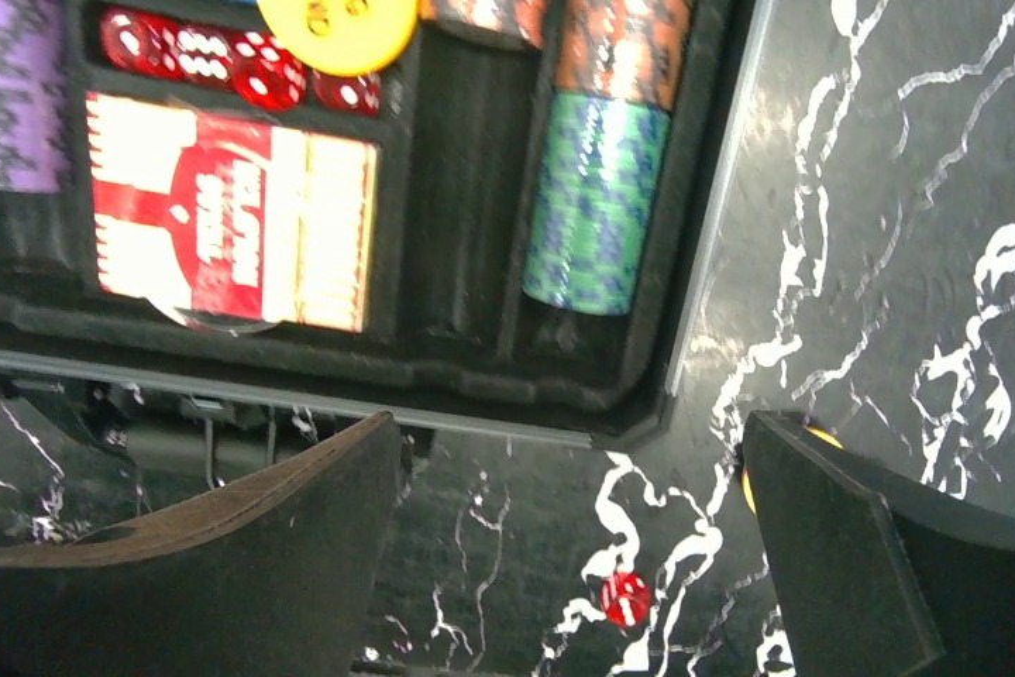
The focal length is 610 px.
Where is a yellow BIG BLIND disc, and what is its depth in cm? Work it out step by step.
Location: (346, 35)
Edges: (277, 38), (410, 38)
Size in the image = 410 - 277 = 133 px
Actual size ≈ 4.1 cm
Distance from the camera = focal length * actual size / size in the image = 610 * 4.1 / 133 = 18.8 cm
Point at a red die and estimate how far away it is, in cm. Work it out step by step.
Location: (267, 69)
Edges: (233, 71), (303, 71)
Size in the image = 303 - 233 = 70 px
Actual size ≈ 2.2 cm
Distance from the camera = focal length * actual size / size in the image = 610 * 2.2 / 70 = 19.2 cm
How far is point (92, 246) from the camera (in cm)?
21.1
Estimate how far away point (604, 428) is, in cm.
22.1
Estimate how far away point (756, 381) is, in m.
0.270
